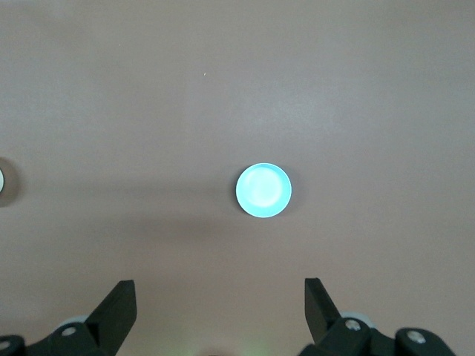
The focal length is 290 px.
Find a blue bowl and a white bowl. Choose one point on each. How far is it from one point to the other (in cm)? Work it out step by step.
Blue bowl: at (263, 190), depth ≈ 65.1 cm
White bowl: at (1, 182), depth ≈ 66.2 cm
Gap in the image plane ≈ 61.0 cm
Depth gap = 66.2 - 65.1 = 1.1 cm
Straight-line distance = sqrt(gap in the image plane^2 + depth gap^2) = sqrt(61.0^2 + 1.1^2) = 61.0 cm
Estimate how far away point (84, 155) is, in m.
0.661
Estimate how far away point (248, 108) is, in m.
0.641
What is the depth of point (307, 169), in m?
0.658
